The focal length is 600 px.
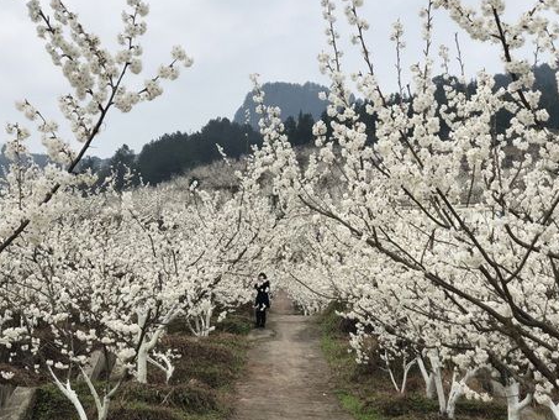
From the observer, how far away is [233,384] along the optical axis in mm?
15882

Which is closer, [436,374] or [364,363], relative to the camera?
[436,374]

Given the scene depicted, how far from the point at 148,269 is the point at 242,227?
7.09 metres

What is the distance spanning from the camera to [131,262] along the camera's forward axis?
45.2 ft

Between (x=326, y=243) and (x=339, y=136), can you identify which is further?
(x=326, y=243)

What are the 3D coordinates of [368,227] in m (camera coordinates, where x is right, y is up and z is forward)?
(0.76, -0.15, 5.13)

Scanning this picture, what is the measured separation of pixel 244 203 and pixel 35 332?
6856mm

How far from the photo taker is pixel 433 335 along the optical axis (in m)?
9.11

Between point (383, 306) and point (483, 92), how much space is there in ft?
23.0

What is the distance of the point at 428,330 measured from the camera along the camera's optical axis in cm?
928

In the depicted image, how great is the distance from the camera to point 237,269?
21460 mm

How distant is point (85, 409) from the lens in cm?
1161

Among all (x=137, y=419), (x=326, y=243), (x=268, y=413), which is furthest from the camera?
(x=326, y=243)

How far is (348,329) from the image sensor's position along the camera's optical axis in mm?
24090

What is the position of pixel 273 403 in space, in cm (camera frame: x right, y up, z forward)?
(-15, -463, 1423)

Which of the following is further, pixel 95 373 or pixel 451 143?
pixel 95 373

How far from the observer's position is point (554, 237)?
5585 mm

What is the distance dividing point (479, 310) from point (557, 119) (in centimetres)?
6813

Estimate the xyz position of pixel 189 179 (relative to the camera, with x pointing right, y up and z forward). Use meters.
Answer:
(-11.41, 3.82, 75.21)

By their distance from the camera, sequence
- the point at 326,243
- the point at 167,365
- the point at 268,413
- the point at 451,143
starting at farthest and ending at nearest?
the point at 326,243 → the point at 167,365 → the point at 268,413 → the point at 451,143

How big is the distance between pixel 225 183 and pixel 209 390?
61724 millimetres

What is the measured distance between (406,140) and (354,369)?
1396 cm

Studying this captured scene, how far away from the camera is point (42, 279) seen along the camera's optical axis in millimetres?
11131
